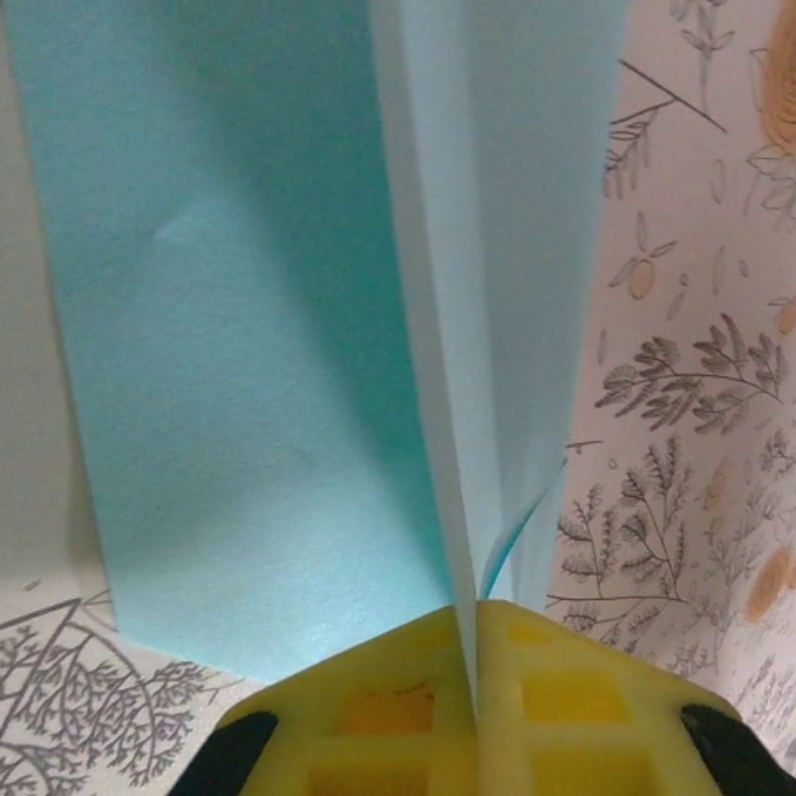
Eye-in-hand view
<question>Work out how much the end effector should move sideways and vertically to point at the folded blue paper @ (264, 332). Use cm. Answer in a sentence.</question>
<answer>The lateral and vertical move bringing the gripper in line with the folded blue paper @ (264, 332) is 3.1 cm left and 3.9 cm up.</answer>
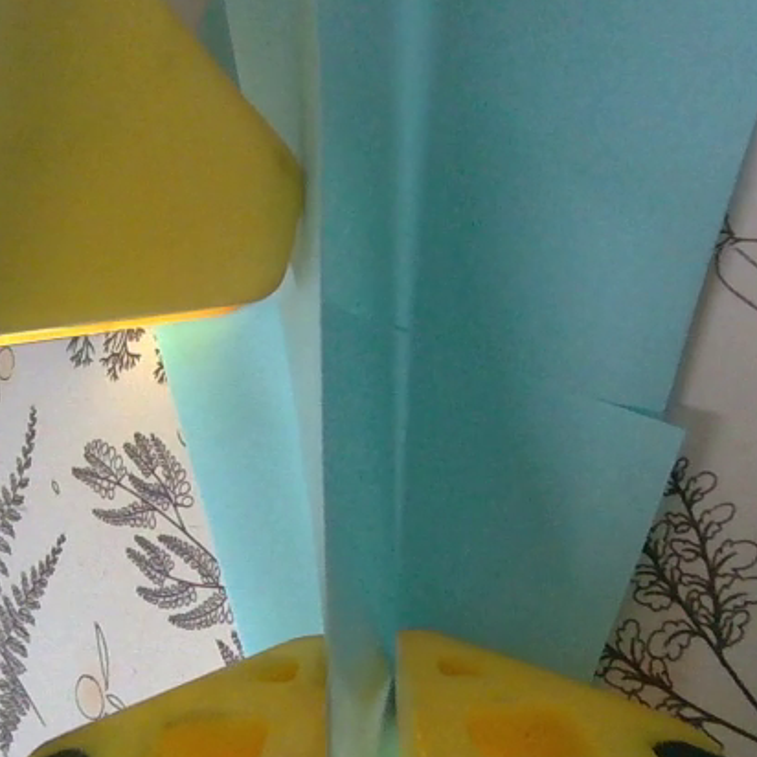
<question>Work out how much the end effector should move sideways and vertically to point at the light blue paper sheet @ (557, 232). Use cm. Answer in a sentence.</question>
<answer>The lateral and vertical move bringing the gripper in line with the light blue paper sheet @ (557, 232) is 2.3 cm right and 5.3 cm up.</answer>
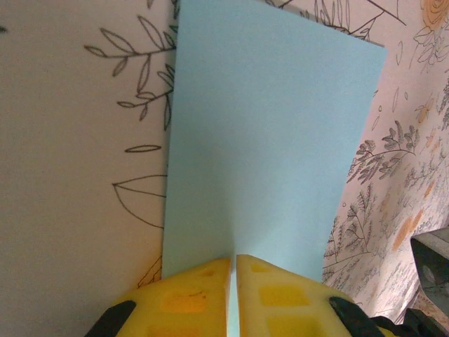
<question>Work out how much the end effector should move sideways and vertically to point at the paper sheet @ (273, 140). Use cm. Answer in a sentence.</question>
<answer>The lateral and vertical move bringing the gripper in line with the paper sheet @ (273, 140) is 1.3 cm right and 4.3 cm up.</answer>
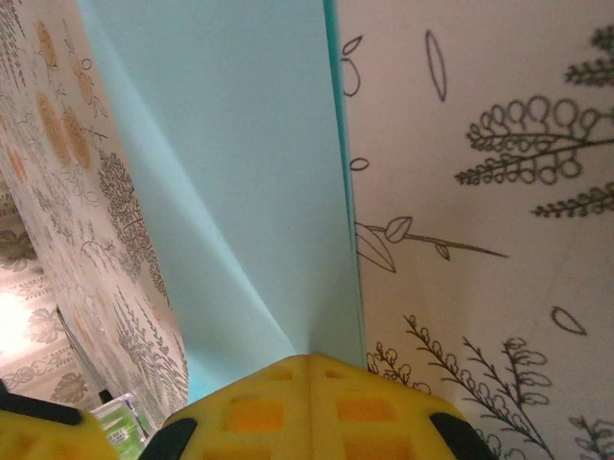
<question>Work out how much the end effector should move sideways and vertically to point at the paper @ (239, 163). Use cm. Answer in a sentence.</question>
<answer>The lateral and vertical move bringing the gripper in line with the paper @ (239, 163) is 1.7 cm left and 5.0 cm up.</answer>
